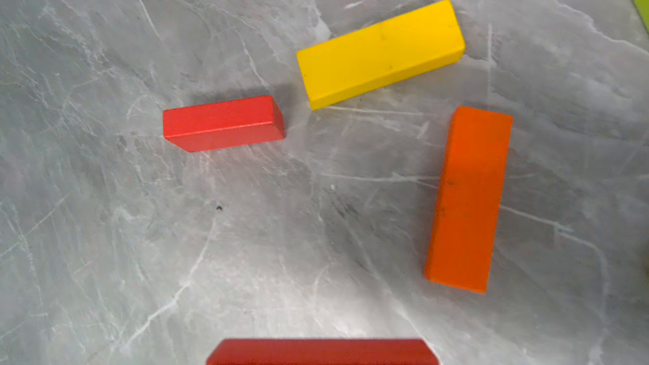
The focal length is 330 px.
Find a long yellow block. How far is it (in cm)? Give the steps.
Location: (414, 43)
Endpoints: (304, 80), (459, 27)
Size in the image = √((459 - 304)² + (80 - 27)²) = 164 px
Actual size ≈ 8.9 cm
Distance = focal length × actual size / size in the image = 330 × 8.9 / 164 = 17.9 cm
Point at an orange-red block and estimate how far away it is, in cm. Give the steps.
Location: (480, 131)
Endpoints: (454, 286), (484, 110)
Size in the image = √((484 - 454)² + (286 - 110)²) = 179 px
Actual size ≈ 8.8 cm
Distance = focal length × actual size / size in the image = 330 × 8.8 / 179 = 16.2 cm
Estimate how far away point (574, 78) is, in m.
0.188
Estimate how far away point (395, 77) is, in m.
0.189
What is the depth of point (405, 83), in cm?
19.7
